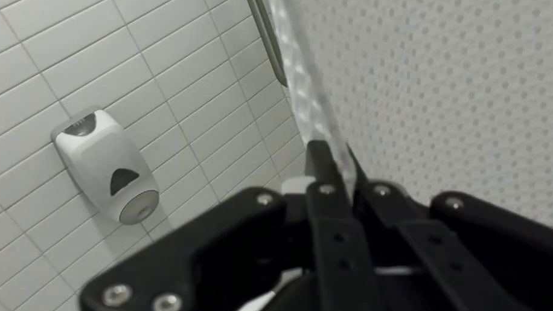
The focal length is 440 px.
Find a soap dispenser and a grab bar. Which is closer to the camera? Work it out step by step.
Soap dispenser: pixel (107, 168), depth ~ 103.4 cm
Grab bar: pixel (258, 5), depth ~ 120.2 cm
Compare the depths: 103.4 < 120.2
Closer to the camera: soap dispenser
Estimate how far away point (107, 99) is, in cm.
111.1
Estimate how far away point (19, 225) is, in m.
1.066
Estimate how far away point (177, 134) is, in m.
1.264
